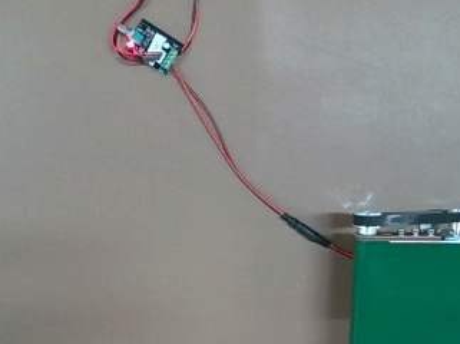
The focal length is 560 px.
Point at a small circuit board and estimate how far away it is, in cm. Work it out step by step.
Location: (158, 48)
Edges: (131, 32), (175, 61)
Size in the image = √((175 - 131)² + (61 - 32)²) = 53 px
Physical size ≈ 5.2 cm
Distance = focal length · physical size / size in the image = 560 · 5.2 / 53 = 54.9 cm
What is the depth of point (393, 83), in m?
0.570
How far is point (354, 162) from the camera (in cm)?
58.5
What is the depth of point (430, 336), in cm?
54.7
